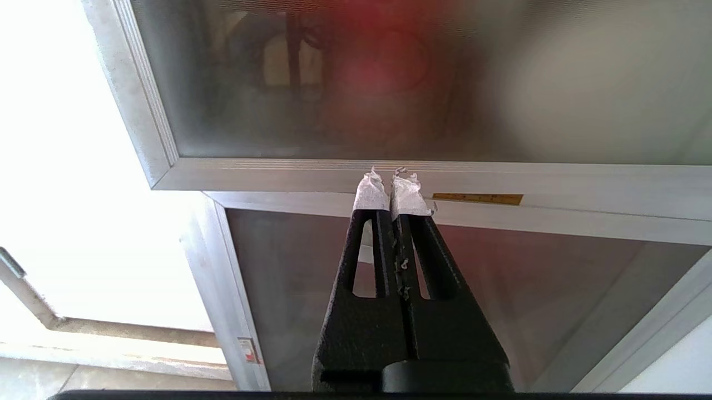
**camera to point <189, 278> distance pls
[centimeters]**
The depth is 85.2 centimeters.

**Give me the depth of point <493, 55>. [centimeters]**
Its depth is about 29.0 centimeters.

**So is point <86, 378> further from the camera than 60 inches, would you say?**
No.

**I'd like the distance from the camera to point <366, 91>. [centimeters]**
Approximately 31.7 centimeters.

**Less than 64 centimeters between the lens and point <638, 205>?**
Yes.

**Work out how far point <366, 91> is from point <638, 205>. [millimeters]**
Best guess: 292 millimeters.

